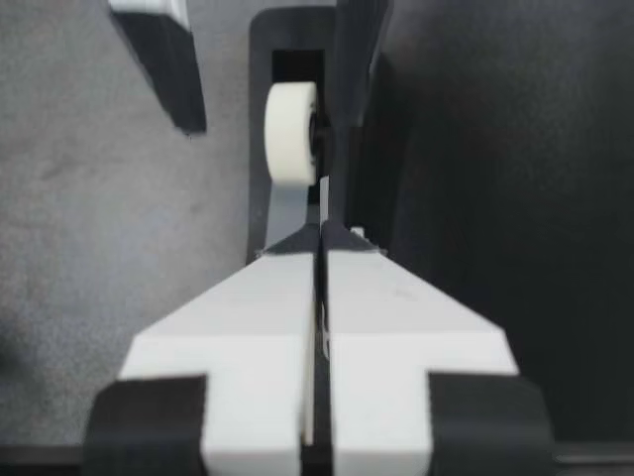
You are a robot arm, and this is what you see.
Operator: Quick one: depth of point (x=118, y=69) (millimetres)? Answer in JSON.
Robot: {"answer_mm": 403}
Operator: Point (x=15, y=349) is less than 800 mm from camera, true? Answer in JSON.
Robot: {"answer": true}
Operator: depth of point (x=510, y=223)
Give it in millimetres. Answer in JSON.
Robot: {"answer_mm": 342}
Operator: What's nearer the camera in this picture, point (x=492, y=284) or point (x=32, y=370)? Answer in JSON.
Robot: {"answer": "point (x=492, y=284)"}
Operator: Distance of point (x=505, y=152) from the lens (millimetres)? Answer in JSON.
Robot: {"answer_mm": 347}
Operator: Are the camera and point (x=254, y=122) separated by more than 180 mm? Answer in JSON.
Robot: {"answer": true}
